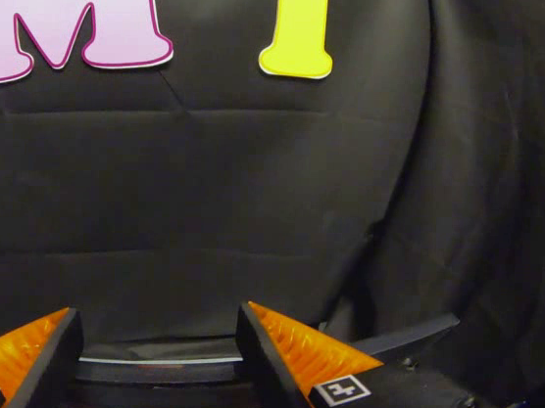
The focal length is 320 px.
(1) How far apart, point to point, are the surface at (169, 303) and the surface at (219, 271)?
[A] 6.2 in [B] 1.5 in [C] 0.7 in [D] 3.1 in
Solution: A
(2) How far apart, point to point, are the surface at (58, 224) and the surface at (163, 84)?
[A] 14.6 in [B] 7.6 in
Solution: A
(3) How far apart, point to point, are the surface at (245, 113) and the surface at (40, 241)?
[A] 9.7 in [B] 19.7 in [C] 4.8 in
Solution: B
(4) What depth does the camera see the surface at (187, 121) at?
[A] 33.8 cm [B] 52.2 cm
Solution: B
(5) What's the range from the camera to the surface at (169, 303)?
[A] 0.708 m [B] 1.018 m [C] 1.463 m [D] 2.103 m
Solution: A
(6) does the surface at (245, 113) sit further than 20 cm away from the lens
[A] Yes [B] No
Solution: A
